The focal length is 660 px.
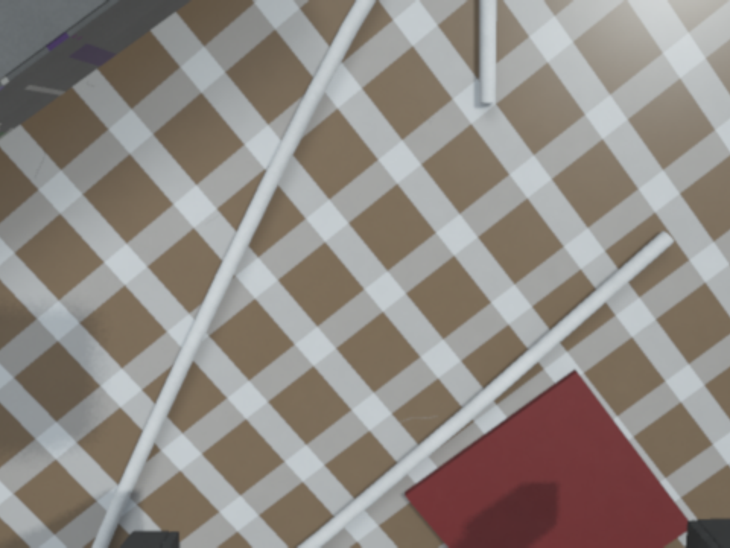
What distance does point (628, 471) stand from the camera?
17.5 centimetres

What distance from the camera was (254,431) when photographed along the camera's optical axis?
0.177 metres

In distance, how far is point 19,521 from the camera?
0.601 ft

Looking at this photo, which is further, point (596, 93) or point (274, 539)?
point (274, 539)

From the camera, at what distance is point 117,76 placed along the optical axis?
0.527 ft

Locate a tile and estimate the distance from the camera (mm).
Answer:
[549,483], 176 mm

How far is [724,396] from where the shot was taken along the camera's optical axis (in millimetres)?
174

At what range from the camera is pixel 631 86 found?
15.9 cm

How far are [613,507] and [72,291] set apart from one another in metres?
0.155

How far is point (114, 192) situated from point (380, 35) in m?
0.076

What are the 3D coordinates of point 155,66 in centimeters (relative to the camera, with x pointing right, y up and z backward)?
(-5.0, 5.0, -16.0)

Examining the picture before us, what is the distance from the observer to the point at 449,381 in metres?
0.174

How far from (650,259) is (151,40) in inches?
5.27

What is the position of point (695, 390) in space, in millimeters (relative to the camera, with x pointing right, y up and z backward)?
(89, -31, -174)

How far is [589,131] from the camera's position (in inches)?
6.35

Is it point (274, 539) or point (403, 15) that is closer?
point (403, 15)

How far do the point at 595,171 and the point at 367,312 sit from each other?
0.068m
